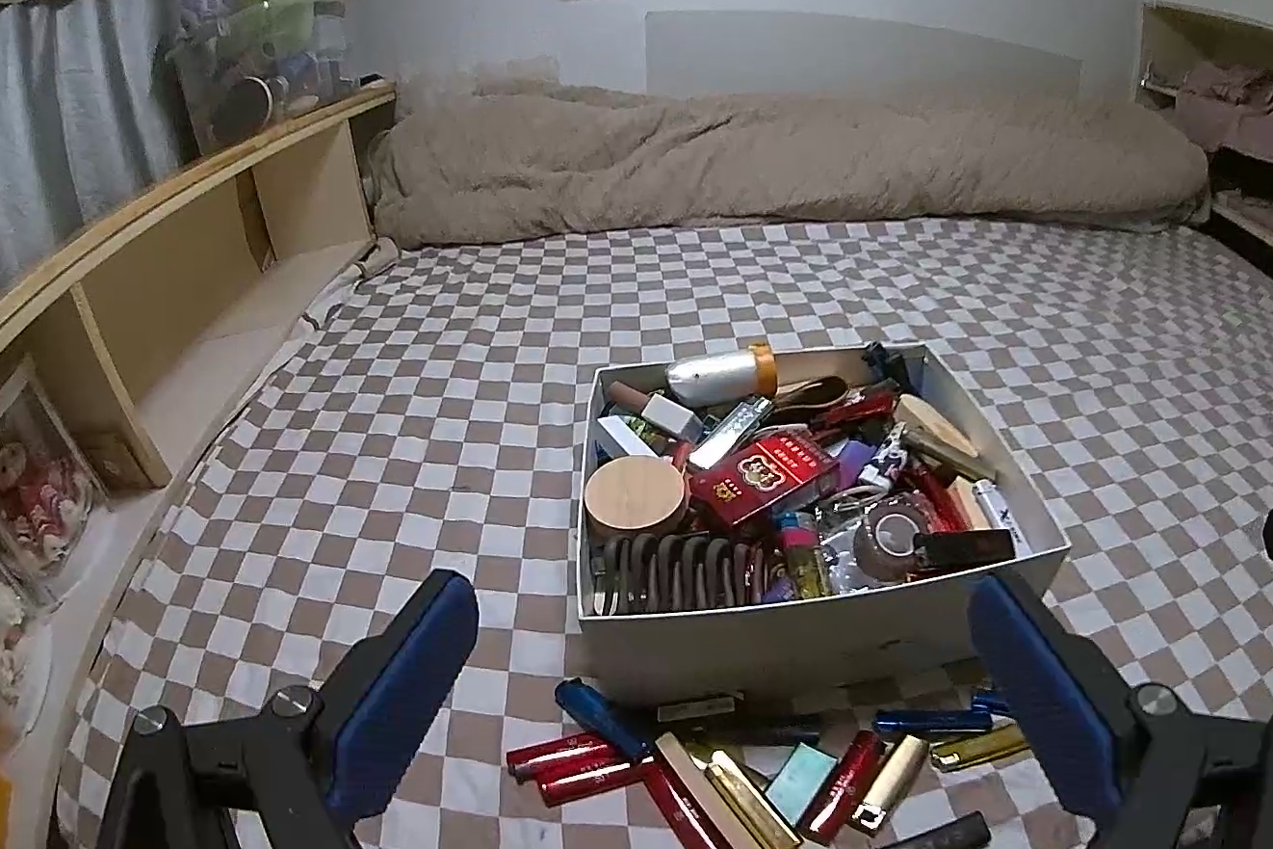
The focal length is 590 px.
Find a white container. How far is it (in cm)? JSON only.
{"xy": [893, 629], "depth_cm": 33.0}
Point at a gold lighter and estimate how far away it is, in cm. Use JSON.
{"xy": [893, 782], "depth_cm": 29.6}
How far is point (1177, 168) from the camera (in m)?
0.996
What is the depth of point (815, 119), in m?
1.090
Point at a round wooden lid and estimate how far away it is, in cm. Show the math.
Pixel: (630, 494)
Edges: (583, 495), (686, 492)
Span in the image = √((686 - 583)² + (495 - 492)²) = 103 px
True span ≈ 6.7 cm
Distance = focal length × true span / span in the image = 590 × 6.7 / 103 = 38.4 cm
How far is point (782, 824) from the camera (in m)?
0.273
